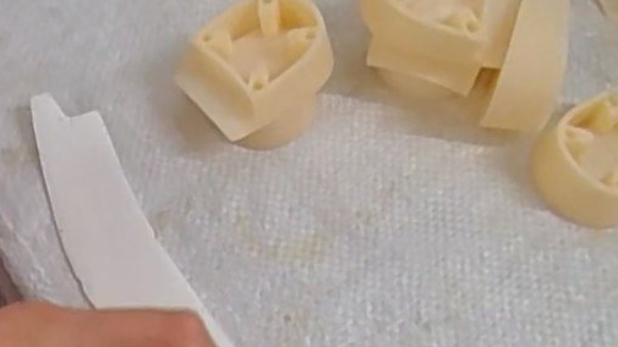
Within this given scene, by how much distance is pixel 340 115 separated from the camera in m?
0.332

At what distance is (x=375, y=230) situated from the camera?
30.7 centimetres

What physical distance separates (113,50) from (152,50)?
18 mm

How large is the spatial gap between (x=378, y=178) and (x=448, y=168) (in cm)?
3.0

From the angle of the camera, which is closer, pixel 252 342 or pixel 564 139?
pixel 252 342

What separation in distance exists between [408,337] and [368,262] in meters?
0.032

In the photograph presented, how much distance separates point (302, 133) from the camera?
325 millimetres

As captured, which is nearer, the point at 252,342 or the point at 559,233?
the point at 252,342

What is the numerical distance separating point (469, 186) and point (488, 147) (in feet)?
0.071

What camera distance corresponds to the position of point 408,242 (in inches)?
12.03

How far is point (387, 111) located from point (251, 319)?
11.2 centimetres

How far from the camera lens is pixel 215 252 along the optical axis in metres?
0.296

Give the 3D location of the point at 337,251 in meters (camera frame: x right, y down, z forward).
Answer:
(0.011, 0.031, 0.301)

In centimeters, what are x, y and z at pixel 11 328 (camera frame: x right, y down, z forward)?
(-7.5, 3.9, 18.6)

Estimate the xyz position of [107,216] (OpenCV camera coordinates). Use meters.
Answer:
(-0.082, 0.018, 0.298)

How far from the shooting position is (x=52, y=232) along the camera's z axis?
0.296 m

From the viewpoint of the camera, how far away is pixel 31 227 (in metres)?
0.296

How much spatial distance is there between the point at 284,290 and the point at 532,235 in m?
0.103

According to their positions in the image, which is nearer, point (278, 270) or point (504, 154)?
point (278, 270)

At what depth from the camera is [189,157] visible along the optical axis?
1.043 feet

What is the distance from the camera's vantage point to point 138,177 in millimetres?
308
